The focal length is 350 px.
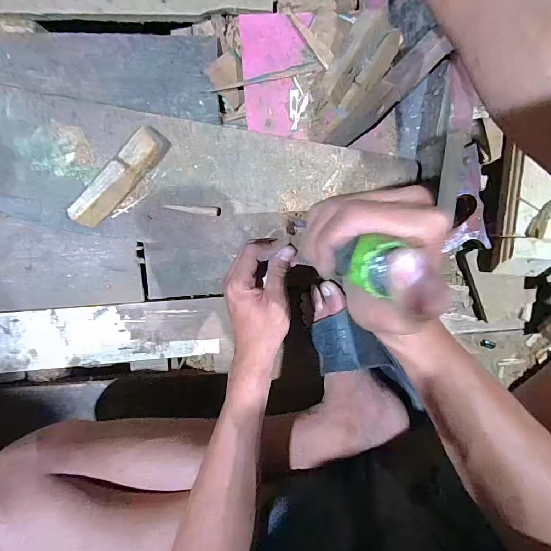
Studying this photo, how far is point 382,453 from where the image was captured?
428 mm

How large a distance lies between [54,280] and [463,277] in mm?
595

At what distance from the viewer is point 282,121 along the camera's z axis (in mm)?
478

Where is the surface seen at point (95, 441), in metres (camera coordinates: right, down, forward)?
(-0.185, 0.171, 0.359)

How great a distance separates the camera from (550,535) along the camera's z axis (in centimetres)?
22.1

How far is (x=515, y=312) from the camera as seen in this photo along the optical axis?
0.557 m

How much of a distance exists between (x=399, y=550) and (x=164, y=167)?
45.3 cm

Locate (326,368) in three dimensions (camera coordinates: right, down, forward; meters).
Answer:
(0.066, 0.120, 0.454)

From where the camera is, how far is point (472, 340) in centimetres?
56.0

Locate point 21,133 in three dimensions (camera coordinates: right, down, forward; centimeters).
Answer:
(-27.4, -15.2, 37.6)

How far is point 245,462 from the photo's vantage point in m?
0.323

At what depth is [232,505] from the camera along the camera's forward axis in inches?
12.23

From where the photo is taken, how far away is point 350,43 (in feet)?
1.453

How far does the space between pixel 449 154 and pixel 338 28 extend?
222mm

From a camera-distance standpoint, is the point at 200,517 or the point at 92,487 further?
the point at 92,487

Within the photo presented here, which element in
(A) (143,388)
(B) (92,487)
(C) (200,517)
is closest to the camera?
(C) (200,517)

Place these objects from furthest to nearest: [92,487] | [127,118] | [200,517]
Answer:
[127,118] → [92,487] → [200,517]

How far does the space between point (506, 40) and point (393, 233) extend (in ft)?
0.779

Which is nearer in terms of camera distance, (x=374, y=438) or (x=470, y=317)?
(x=374, y=438)

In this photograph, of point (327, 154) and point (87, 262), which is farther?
point (87, 262)

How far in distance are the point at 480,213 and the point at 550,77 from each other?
25.1cm

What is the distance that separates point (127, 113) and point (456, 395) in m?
0.407

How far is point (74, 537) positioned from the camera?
323 mm
